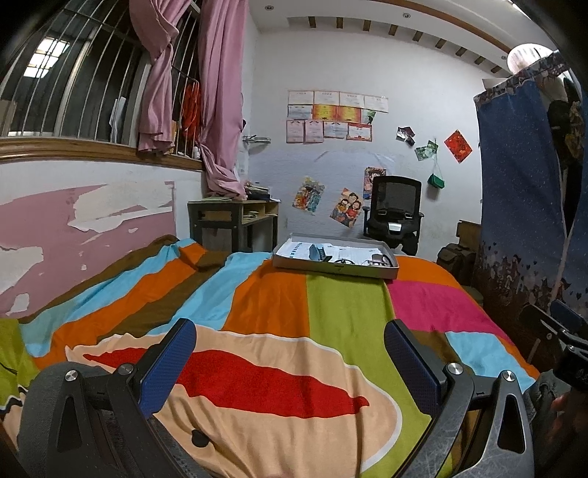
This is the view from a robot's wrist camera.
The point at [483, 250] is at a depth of 1.07 metres.
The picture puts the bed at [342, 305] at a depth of 0.50 metres.
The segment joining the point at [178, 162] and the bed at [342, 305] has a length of 1.27 metres.
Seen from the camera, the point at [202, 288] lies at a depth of 0.68 metres.
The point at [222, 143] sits 1.50 metres from the camera.
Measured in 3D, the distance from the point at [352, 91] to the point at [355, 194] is 1.26 metres.
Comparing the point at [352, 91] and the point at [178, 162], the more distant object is the point at [352, 91].
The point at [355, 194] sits 2.33 metres from the camera.
